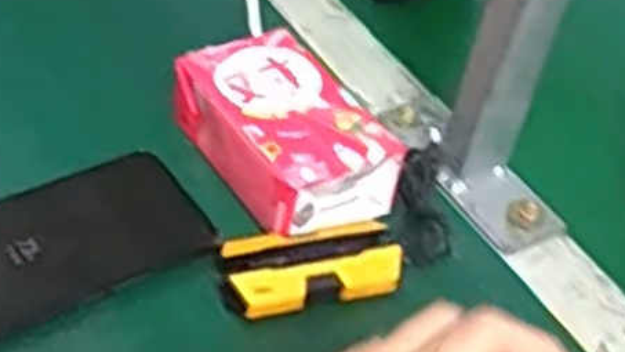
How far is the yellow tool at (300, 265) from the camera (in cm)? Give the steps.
Edges: (221, 284), (403, 252)
True size parallel to the image plane ≈ 8.1 cm
Size in the image = √((403 - 221)² + (284 - 252)²) = 185 px
Focal length ≈ 1090 px
Depth = focal length × true size / size in the image = 1090 × 8.1 / 185 = 47.7 cm
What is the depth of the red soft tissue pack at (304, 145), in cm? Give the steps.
Edges: (197, 49), (367, 220)
True size parallel to the image plane ≈ 11.7 cm
Size in the image = √((367 - 197)² + (220 - 49)²) = 241 px
Depth = focal length × true size / size in the image = 1090 × 11.7 / 241 = 52.9 cm
